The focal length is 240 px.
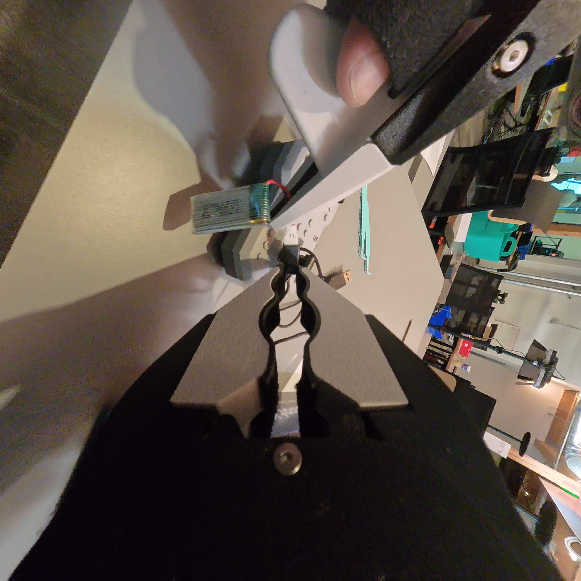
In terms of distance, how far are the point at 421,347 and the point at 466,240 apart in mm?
970

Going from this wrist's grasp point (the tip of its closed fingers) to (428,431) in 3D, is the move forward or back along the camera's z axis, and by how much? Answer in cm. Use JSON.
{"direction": "back", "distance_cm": 9.5}

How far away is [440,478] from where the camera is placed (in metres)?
0.05

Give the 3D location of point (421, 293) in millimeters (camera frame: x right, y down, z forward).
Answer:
(295, 6, 548)

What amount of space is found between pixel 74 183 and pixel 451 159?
6.481 feet

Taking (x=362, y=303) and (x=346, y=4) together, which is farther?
(x=362, y=303)

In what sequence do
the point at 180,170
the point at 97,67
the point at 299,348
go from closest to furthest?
the point at 180,170 < the point at 299,348 < the point at 97,67

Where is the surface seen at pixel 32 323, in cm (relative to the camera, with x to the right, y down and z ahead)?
(-11.6, 1.5, 10.9)

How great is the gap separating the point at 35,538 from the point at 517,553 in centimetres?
21.9

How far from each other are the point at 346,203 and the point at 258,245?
0.15 meters

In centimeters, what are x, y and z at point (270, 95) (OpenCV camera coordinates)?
(-1.3, -12.8, 16.0)

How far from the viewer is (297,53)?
0.266 feet

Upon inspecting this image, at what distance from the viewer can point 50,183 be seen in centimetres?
10.1

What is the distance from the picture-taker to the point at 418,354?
80.11 inches

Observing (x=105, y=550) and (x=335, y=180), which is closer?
(x=105, y=550)

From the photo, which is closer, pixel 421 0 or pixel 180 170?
pixel 421 0

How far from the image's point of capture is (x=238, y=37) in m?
0.14

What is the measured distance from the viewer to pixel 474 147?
4.785 ft

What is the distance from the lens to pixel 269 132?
0.17 metres

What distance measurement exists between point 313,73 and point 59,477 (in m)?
0.23

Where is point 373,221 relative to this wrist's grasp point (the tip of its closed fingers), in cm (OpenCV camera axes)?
(10.2, -7.1, 15.0)

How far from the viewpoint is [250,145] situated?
160 millimetres

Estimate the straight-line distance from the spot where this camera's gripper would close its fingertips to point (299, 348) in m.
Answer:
0.14

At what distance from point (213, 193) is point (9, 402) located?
13.4cm

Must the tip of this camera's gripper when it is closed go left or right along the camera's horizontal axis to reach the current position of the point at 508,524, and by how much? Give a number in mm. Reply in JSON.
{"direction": "right", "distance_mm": 39}

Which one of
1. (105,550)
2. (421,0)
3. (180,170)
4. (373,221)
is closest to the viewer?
(105,550)

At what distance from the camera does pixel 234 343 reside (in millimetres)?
81
